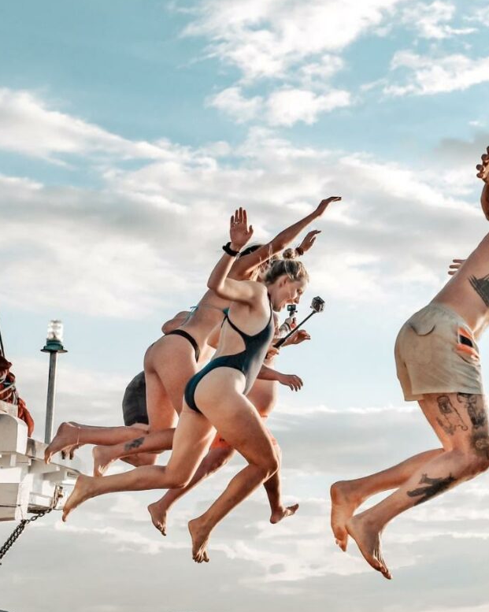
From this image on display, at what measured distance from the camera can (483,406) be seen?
6330 mm

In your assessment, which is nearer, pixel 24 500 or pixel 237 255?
pixel 237 255

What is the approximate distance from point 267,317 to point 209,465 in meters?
1.32

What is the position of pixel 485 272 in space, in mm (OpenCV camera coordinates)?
(1292, -182, 6521)

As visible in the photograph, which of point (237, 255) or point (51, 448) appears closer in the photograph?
point (237, 255)

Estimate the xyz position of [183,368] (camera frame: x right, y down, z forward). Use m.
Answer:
(-0.44, 0.45, 8.91)

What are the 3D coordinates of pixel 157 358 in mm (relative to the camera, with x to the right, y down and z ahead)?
(-631, 388, 8998)

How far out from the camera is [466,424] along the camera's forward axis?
6.29 m

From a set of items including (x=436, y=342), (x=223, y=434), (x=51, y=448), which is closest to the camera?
(x=436, y=342)

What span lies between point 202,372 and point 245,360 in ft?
0.96

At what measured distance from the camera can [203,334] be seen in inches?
354

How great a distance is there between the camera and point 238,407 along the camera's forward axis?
307 inches

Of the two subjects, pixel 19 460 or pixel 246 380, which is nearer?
pixel 246 380

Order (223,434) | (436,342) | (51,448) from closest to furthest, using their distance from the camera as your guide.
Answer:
(436,342)
(223,434)
(51,448)

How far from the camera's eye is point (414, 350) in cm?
644

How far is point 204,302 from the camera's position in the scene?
9169 mm

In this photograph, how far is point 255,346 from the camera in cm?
812

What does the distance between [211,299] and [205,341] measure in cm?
34

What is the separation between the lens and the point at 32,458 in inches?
449

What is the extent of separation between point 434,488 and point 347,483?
0.57 metres

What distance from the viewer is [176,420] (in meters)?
9.31

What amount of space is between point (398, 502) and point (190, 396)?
6.38 ft

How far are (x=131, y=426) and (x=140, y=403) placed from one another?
14.2 inches
